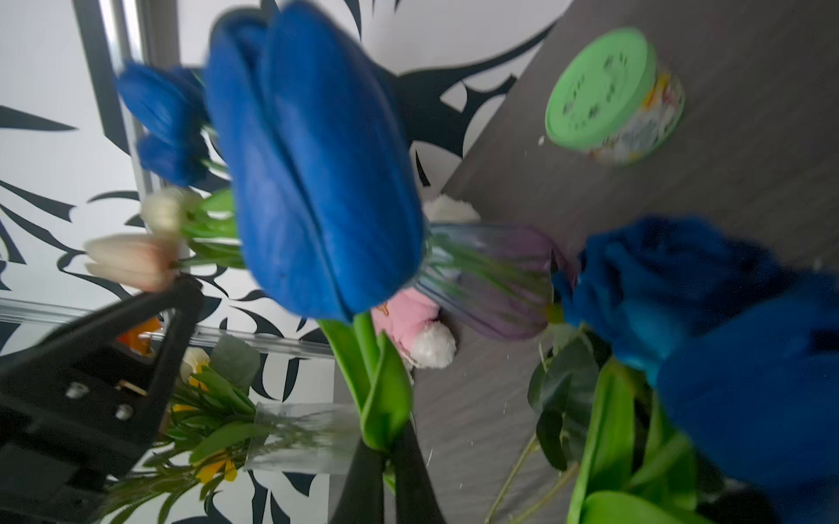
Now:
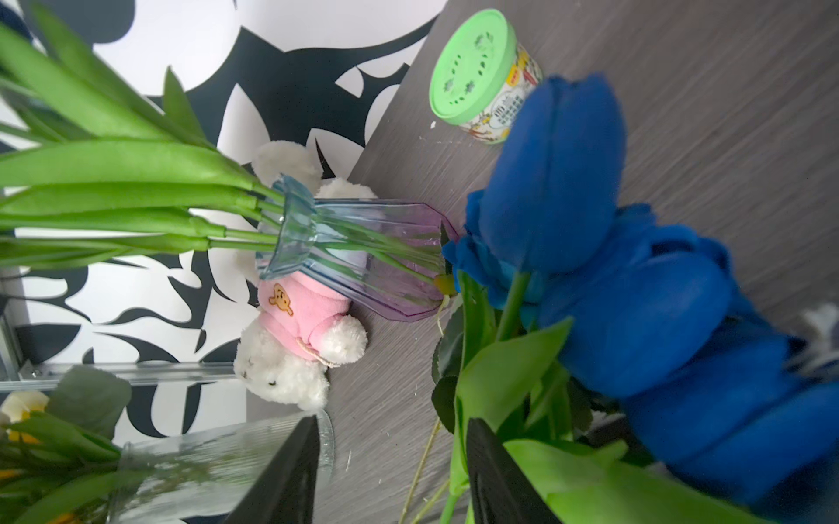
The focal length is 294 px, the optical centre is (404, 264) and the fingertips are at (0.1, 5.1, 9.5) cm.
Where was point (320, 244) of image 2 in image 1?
[433, 264]
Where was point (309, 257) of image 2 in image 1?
[422, 275]
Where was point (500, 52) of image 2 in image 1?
[635, 78]
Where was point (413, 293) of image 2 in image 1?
[513, 314]
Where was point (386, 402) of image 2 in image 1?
[472, 412]
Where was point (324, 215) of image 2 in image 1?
[440, 239]
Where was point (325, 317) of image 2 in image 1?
[417, 321]
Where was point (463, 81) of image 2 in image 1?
[587, 104]
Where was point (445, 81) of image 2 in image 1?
[564, 103]
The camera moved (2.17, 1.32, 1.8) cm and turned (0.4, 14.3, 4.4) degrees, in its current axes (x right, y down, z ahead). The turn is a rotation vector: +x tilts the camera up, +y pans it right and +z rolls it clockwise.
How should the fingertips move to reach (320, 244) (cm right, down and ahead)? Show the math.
Same point in image 1: (433, 264)
Lens distortion: small
With the camera's turn undone = (433, 264) rotated by (-0.4, -14.3, -4.4) degrees = (359, 267)
Shift in x = 359 - 320 = 39 px
Pixels from centre = 359 - 404 = -45 px
Depth = (focal length × move right - pixels from centre × move ahead) / shift = (294 × 2.17 - (-45) × 1.8) / 39 = (637.98 - (-81)) / 39 = 718.98 / 39 = 18.4 cm
Right of the camera = (x - centre x) × depth / focal length = (320 - 404) × 18.4 / 294 = -5.3 cm
Down from the camera = (y - centre y) × depth / focal length = (244 - 264) × 18.4 / 294 = -1.3 cm
From the fingertips = (right, down, depth) - fingertips = (-5.3, -1.3, 18.4) - (0.1, 5.1, 9.5) = (-5.4, -6.4, 8.9) cm
Between the fingers? no
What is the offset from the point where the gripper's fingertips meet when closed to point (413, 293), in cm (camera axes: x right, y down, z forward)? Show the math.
Same point in image 1: (513, 314)
Lens distortion: small
With the camera's turn undone = (513, 314) rotated by (-0.4, -14.3, -4.4) degrees = (439, 308)
Shift in x = 439 - 413 = 26 px
Pixels from centre = 439 - 404 = 35 px
Depth = (focal length × move right - pixels from centre × move ahead) / shift = (294 × 2.17 - 35 × 1.8) / 26 = (637.98 - 63) / 26 = 574.98 / 26 = 22.1 cm
Right of the camera = (x - centre x) × depth / focal length = (413 - 404) × 22.1 / 294 = 0.7 cm
Down from the camera = (y - centre y) × depth / focal length = (293 - 264) × 22.1 / 294 = 2.2 cm
From the fingertips = (right, down, depth) - fingertips = (0.7, 2.2, 22.1) - (0.1, 5.1, 9.5) = (0.6, -2.9, 12.6) cm
Between the fingers? no
